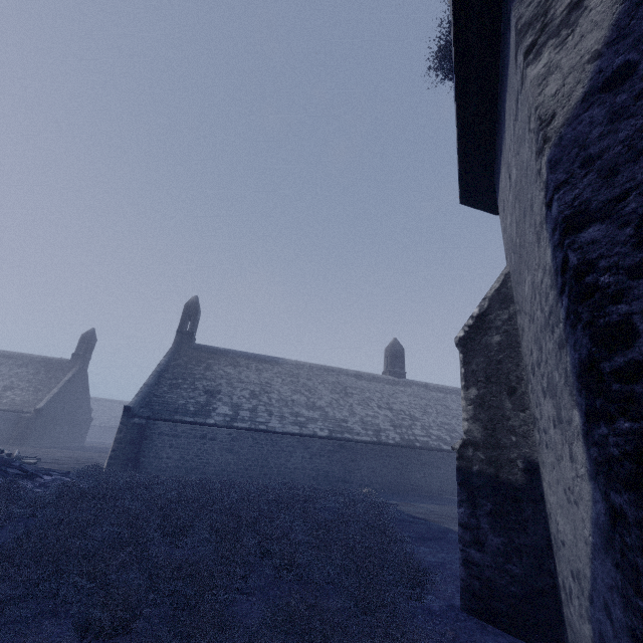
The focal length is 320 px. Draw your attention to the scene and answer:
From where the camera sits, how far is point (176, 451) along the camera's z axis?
57.9ft

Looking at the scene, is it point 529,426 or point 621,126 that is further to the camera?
point 529,426

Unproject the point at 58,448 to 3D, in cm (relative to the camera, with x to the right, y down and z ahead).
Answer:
(-2466, 1193, 3017)

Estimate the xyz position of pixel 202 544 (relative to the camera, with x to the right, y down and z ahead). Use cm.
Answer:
(-208, 389, 562)

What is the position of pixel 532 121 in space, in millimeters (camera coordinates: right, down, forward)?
(2029, -1923, 3084)

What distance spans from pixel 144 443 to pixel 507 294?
1880 cm

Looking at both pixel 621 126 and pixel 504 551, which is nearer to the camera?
pixel 621 126

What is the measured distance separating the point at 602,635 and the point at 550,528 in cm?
174

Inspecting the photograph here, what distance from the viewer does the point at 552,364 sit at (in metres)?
3.14

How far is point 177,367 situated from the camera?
2248 centimetres

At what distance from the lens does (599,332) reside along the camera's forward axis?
2.06m

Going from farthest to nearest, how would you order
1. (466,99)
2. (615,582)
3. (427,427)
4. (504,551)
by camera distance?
(427,427) > (466,99) > (504,551) > (615,582)

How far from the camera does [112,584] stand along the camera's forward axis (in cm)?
363

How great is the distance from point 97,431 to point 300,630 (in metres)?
83.4

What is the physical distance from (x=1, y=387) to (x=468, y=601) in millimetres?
42022

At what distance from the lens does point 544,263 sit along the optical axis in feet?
10.3

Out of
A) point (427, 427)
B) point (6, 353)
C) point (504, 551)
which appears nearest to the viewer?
point (504, 551)

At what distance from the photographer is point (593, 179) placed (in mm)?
2297

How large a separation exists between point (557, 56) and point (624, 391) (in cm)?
291

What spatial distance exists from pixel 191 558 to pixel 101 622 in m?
1.33

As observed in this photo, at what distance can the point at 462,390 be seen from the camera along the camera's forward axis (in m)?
5.55

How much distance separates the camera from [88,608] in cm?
320

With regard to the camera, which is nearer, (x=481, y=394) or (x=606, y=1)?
(x=606, y=1)
